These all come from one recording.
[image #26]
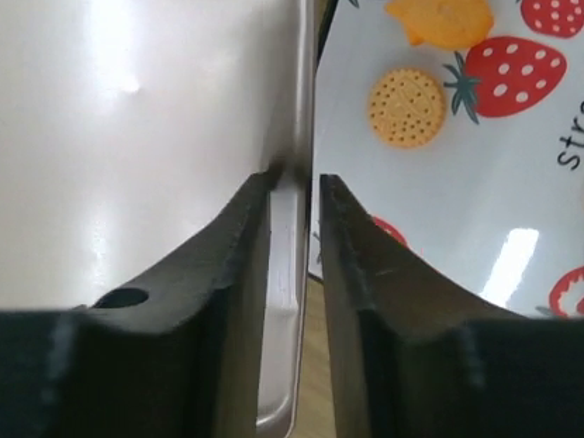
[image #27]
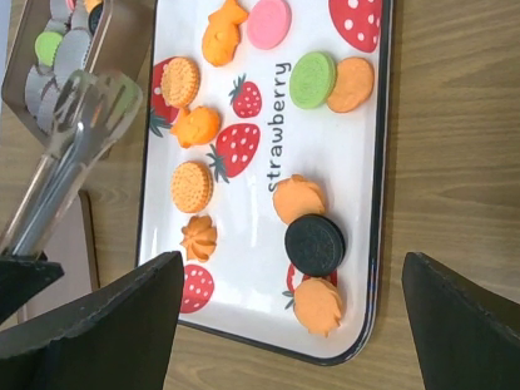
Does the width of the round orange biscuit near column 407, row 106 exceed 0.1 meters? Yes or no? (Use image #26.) no
